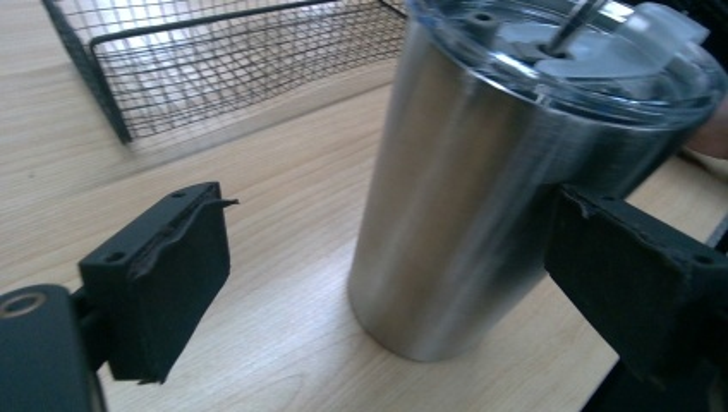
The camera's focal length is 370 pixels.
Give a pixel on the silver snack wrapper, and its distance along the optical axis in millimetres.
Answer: not in view
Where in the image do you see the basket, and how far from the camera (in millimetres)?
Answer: (213, 59), 352 mm
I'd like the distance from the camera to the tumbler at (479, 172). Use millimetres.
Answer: 106 mm
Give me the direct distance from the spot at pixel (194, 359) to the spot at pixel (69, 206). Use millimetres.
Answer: 134 mm
